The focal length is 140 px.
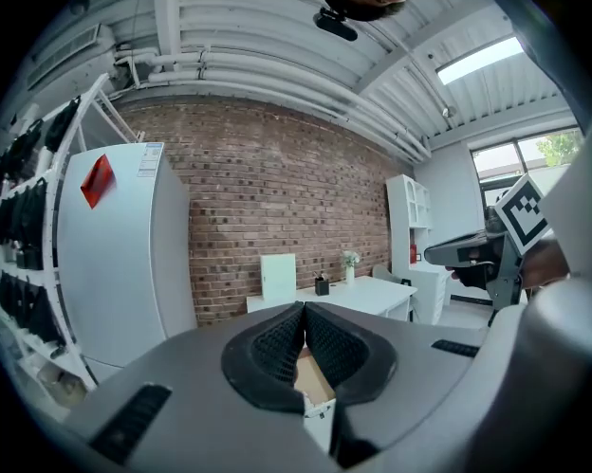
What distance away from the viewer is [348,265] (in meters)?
1.272

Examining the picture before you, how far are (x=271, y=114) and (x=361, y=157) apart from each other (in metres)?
1.409

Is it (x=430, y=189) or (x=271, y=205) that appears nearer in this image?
(x=271, y=205)

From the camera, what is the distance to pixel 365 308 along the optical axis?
826 millimetres

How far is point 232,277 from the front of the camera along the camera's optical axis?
3.301ft

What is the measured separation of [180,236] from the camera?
0.775 m

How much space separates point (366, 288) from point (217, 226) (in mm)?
1344

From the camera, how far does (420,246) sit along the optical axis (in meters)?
1.942

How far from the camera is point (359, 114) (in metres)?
1.367

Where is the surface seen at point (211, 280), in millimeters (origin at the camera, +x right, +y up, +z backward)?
(-613, -315, -932)

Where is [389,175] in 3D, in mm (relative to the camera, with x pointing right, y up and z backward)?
(1700, 1112, -2209)

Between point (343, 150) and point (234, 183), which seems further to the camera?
point (343, 150)

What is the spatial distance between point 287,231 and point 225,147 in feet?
3.063

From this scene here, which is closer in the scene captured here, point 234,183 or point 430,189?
point 234,183

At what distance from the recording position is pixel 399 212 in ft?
5.398

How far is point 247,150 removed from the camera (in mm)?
1145

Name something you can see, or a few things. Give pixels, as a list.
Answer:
- drawer (312,377)

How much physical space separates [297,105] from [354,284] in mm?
2104
